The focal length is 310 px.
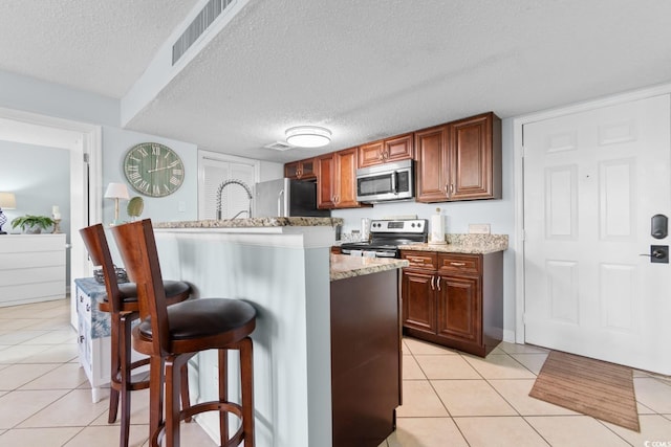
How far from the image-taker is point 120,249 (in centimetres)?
113

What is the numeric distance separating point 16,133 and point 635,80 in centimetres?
580

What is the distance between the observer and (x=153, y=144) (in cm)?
343

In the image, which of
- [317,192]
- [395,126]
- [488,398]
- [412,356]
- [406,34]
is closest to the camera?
[406,34]

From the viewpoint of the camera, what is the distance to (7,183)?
4.61 meters

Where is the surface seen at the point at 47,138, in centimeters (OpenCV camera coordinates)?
(-323, -95, 343)

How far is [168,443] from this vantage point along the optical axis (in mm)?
962

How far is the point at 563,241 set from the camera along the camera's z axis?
2641 mm

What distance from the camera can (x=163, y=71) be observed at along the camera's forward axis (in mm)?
2256

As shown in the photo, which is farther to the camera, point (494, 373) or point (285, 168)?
point (285, 168)

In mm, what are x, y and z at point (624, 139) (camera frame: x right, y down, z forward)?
(2239, -650, 2371)

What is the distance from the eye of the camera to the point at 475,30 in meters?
1.61

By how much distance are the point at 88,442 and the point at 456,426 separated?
191cm

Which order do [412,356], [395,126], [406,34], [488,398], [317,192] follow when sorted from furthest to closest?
1. [317,192]
2. [395,126]
3. [412,356]
4. [488,398]
5. [406,34]

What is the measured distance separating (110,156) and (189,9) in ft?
6.47

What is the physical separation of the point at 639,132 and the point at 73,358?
4.79 metres

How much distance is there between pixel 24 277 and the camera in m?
4.24

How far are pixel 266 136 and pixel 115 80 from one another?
1.44 meters

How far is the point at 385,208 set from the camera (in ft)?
12.7

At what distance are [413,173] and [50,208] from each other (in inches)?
224

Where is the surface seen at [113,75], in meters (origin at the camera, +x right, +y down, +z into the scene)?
(-1.90, -1.27, 2.63)

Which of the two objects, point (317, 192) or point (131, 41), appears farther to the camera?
point (317, 192)

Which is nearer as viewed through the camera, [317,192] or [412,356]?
[412,356]
